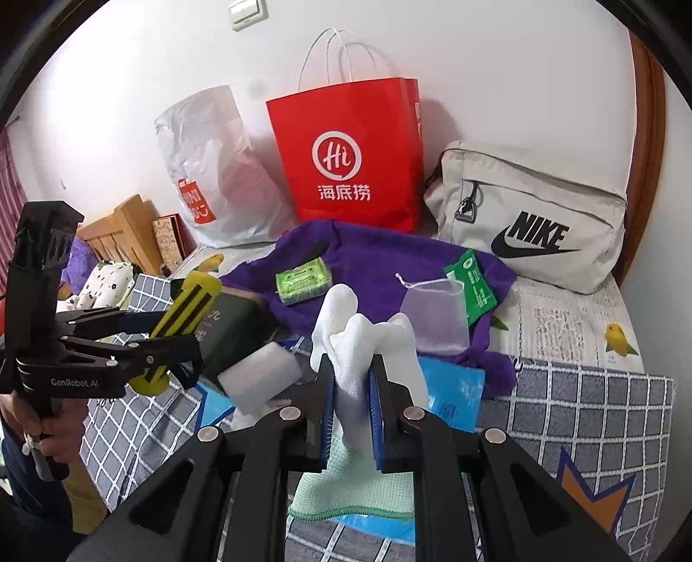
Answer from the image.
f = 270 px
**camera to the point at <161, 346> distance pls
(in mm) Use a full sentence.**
Relative to the camera, the point at <161, 346> sits at a depth of 136 mm.

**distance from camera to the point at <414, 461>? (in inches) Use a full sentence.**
From where the picture was taken, the point at <414, 461> is about 2.5 in away.

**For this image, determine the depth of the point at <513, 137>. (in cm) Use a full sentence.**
The distance between the lens and the point at <513, 137> is 36.0 cm.

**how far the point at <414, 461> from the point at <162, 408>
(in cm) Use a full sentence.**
A straight line from the point at <414, 461> to the point at <162, 408> would be 34.9 cm long.

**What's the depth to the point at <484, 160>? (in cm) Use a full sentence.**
From the viewpoint of this photo, the point at <484, 160> is 31.7 cm away.

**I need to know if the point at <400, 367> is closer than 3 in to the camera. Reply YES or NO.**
NO

